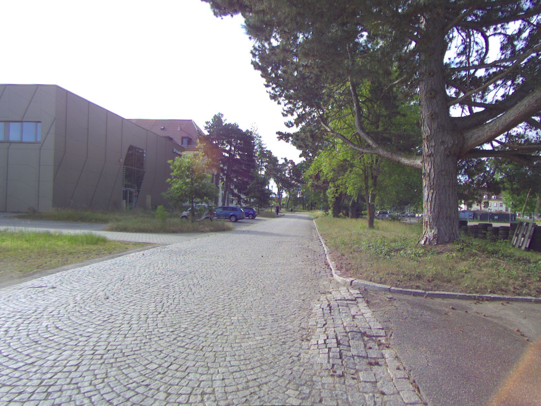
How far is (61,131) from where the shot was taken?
1102 inches

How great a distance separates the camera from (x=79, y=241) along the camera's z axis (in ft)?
39.3

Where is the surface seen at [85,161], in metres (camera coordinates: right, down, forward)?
(-16.77, -3.65, 30.92)

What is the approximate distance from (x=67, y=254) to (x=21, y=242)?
102 inches

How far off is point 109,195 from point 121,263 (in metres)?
29.7

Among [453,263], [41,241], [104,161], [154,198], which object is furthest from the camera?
[154,198]

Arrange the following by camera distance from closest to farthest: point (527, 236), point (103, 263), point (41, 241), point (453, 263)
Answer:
point (453, 263)
point (103, 263)
point (41, 241)
point (527, 236)

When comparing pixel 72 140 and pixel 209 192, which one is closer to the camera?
pixel 209 192

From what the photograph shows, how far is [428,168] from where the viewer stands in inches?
367

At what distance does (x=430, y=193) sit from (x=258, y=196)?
45.2 m

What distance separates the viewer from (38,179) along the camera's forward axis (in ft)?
89.4

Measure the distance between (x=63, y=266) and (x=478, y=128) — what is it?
1067cm

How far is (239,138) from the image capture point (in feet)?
204

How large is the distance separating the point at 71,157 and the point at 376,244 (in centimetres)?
2815

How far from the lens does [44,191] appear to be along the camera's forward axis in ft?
89.4

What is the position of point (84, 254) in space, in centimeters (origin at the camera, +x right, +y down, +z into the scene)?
(-516, 137, 946)

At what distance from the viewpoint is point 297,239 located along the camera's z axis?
15212 millimetres

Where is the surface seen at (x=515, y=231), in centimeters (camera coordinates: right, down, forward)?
(1055, 120, 1394)

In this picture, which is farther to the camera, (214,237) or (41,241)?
(214,237)

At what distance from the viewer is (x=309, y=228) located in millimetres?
23069

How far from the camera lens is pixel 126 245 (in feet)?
37.1

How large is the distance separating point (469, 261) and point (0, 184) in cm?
3313

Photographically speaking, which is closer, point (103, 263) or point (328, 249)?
point (103, 263)
